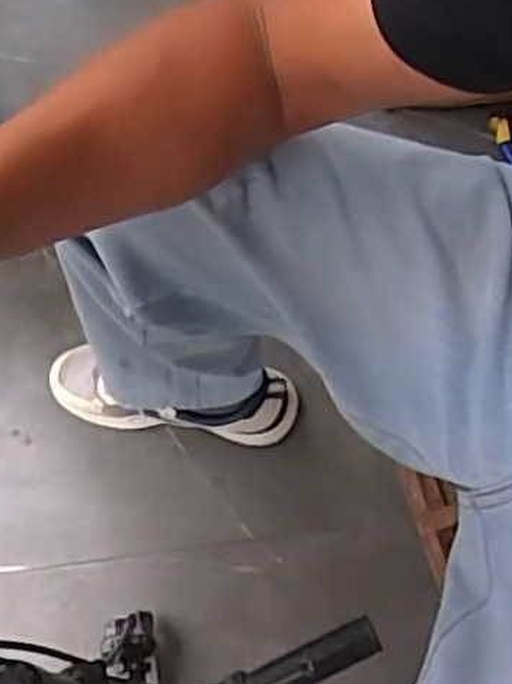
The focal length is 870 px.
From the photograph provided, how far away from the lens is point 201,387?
836mm

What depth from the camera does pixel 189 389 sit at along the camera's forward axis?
840 mm

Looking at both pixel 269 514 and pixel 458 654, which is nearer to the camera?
pixel 458 654

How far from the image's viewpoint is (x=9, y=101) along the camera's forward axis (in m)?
1.222

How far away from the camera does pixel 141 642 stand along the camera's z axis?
2.788 feet

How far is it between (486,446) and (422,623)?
39.8 cm

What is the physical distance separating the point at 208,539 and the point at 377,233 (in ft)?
1.649

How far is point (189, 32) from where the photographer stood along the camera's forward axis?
0.412 m

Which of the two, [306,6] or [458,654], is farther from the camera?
[458,654]

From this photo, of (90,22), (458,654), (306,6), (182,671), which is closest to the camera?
(306,6)

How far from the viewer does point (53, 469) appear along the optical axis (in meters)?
0.977

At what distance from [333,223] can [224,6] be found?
0.159 meters

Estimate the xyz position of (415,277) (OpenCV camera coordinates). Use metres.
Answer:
(0.099, -0.041, 0.541)

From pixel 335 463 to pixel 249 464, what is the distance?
0.304ft

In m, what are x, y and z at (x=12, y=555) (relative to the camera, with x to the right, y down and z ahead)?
(-0.260, 0.225, 0.947)

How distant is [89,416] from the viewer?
0.971 metres

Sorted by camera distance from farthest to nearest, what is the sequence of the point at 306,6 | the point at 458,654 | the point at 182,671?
1. the point at 182,671
2. the point at 458,654
3. the point at 306,6

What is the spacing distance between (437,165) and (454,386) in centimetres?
14.0

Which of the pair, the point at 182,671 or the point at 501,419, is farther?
the point at 182,671

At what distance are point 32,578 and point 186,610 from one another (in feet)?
0.552

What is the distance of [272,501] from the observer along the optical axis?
3.115 feet

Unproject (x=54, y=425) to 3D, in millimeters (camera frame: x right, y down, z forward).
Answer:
(-229, 93, 993)

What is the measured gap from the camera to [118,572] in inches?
36.59
